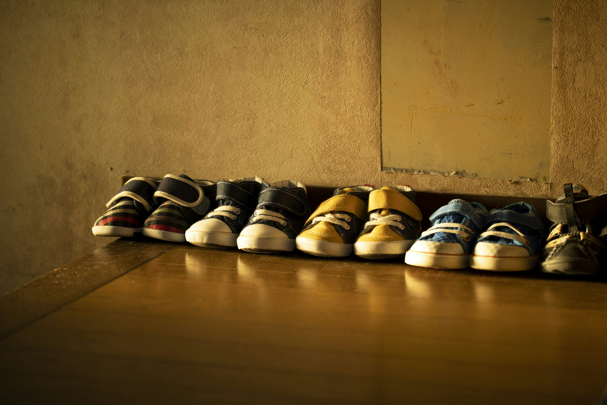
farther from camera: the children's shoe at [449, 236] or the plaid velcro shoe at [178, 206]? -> plaid velcro shoe
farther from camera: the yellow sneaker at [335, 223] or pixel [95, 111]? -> pixel [95, 111]
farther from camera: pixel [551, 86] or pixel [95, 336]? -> pixel [551, 86]
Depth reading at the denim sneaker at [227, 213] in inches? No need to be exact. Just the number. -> 26
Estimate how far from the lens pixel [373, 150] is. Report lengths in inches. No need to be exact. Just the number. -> 29
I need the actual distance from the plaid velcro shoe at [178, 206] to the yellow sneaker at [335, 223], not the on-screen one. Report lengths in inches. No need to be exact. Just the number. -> 7
